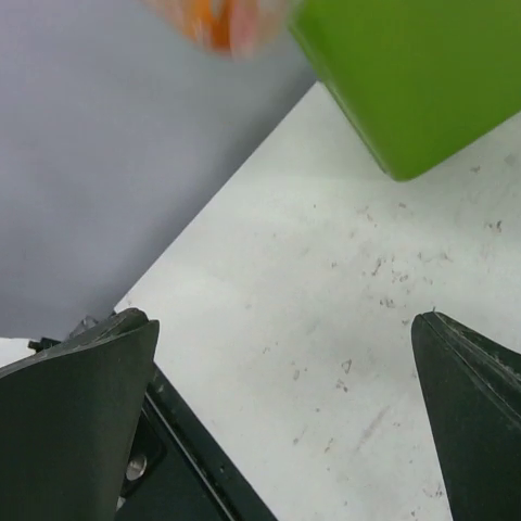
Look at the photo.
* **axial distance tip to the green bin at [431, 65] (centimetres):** 39.4
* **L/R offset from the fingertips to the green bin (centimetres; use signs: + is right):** 15.1
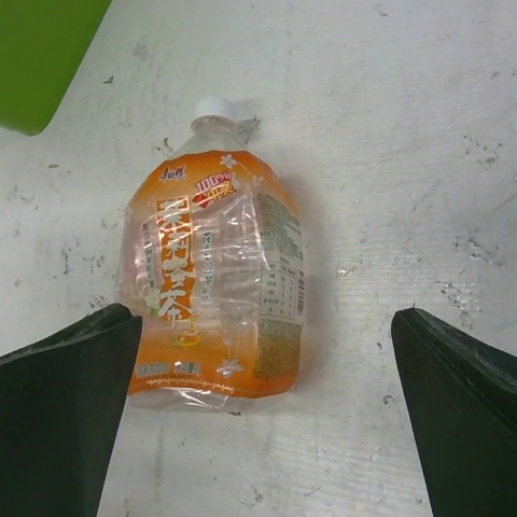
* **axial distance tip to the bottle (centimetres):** 7.6
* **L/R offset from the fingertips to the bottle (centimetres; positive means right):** -3.1
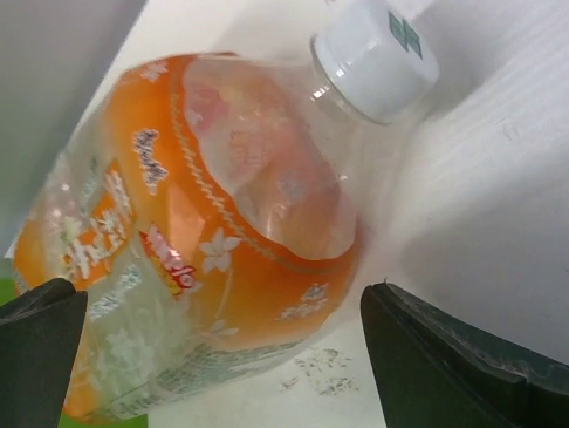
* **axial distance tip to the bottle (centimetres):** 0.6
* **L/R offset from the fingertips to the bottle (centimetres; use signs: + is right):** -0.6
